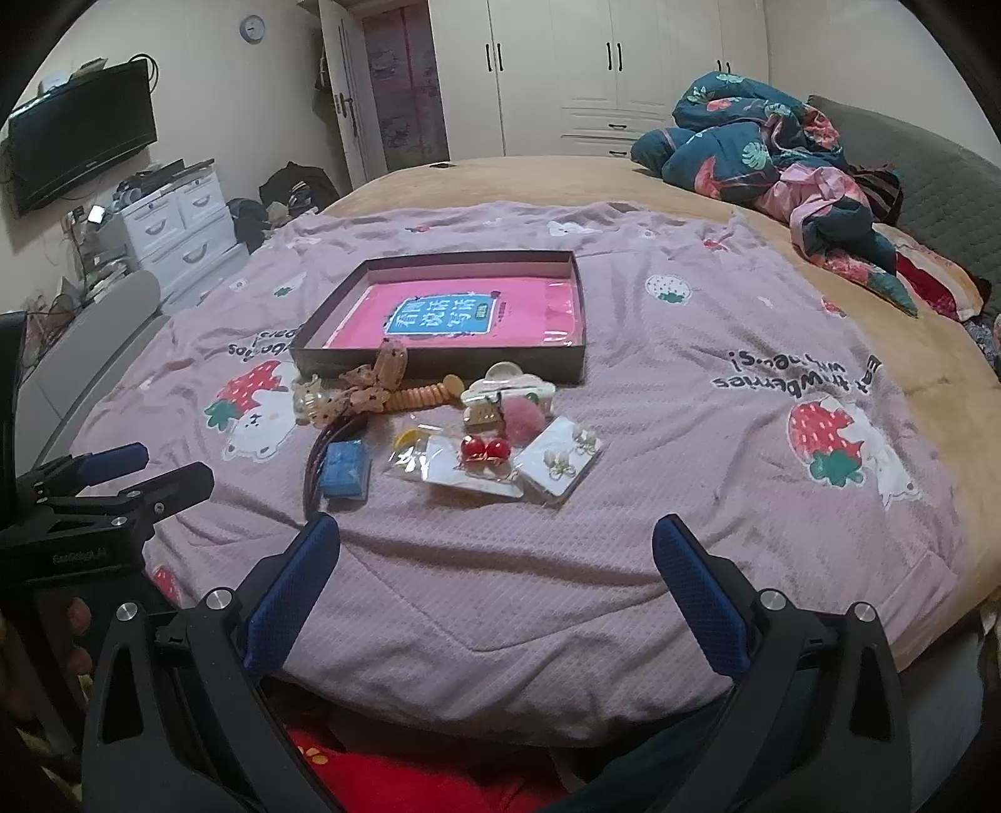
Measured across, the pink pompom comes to 30 mm.
